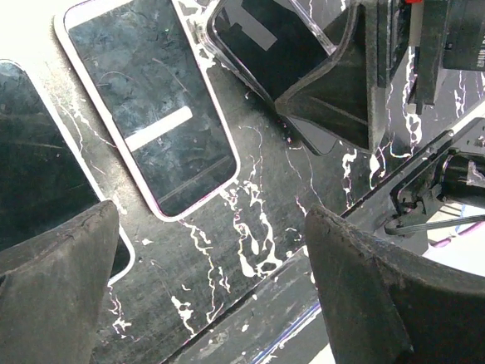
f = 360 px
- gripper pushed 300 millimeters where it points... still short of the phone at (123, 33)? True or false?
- False
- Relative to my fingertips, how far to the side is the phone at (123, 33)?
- Left by 53 millimeters
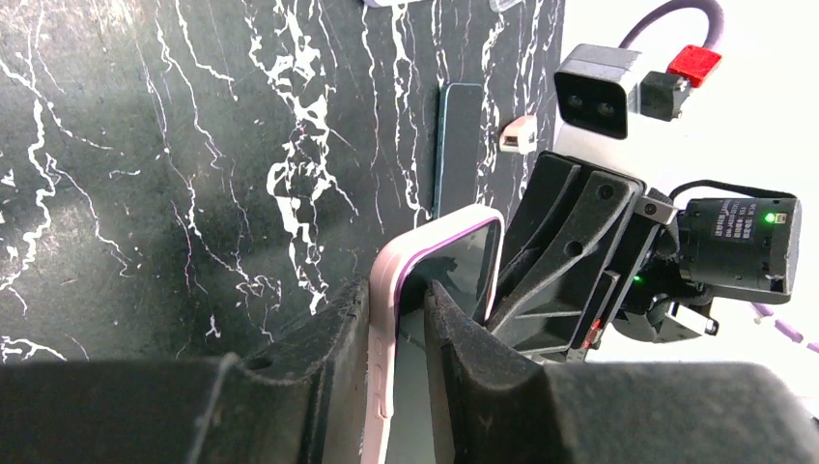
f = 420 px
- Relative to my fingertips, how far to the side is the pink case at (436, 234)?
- Right by 14 millimeters
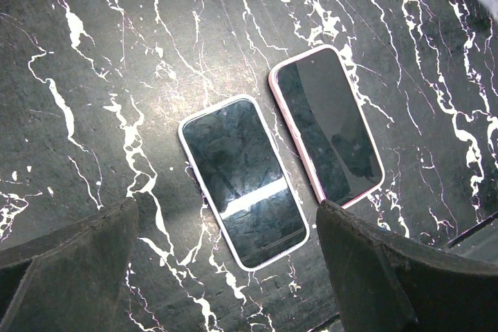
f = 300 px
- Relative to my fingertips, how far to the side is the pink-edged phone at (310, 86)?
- Right by 77 millimeters
